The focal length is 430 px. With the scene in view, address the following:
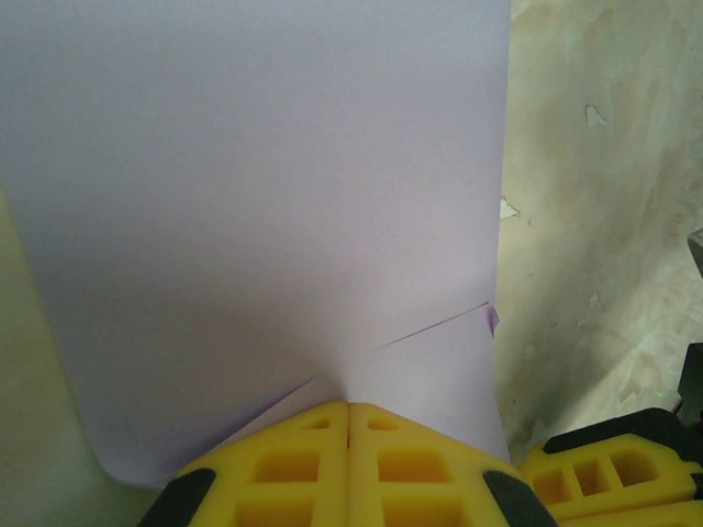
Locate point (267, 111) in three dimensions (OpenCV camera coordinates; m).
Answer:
(-0.012, -0.025, 0.070)

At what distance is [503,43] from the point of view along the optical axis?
0.333 feet

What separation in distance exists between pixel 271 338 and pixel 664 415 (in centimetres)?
12.6

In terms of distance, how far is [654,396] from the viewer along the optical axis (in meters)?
0.269

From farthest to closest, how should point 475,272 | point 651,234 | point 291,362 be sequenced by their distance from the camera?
point 651,234 → point 475,272 → point 291,362

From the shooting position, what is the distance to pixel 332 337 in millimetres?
89

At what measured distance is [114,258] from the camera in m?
0.060

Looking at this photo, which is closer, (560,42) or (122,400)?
(122,400)

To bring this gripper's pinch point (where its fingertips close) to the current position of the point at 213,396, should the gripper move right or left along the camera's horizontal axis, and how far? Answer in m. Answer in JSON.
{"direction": "left", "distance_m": 0.024}

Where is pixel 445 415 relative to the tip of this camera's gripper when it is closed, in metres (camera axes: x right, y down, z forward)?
(0.027, 0.007, 0.027)

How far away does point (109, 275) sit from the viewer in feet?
0.197

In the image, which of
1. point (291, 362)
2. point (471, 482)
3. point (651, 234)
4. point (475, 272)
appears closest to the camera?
point (471, 482)

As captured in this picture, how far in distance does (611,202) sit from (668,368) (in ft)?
0.595

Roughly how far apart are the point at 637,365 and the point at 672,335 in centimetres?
5.6

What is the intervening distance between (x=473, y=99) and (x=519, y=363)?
0.087m

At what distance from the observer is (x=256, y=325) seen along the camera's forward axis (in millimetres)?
77

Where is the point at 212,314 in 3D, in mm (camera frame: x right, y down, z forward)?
(-22, 8, 72)

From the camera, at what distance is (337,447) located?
7.1 centimetres

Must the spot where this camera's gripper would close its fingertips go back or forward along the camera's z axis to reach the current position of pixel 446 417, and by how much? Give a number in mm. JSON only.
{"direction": "forward", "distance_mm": 27}

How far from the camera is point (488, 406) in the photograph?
0.442 feet

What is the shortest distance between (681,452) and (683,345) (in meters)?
0.216

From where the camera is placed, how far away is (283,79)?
7.0cm

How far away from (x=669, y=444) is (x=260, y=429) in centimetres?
11.9

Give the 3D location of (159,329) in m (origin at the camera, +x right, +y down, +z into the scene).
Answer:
(-0.028, 0.010, 0.066)

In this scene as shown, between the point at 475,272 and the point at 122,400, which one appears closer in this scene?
the point at 122,400

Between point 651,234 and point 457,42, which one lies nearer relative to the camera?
point 457,42

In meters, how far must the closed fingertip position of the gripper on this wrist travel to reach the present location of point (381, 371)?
0.014
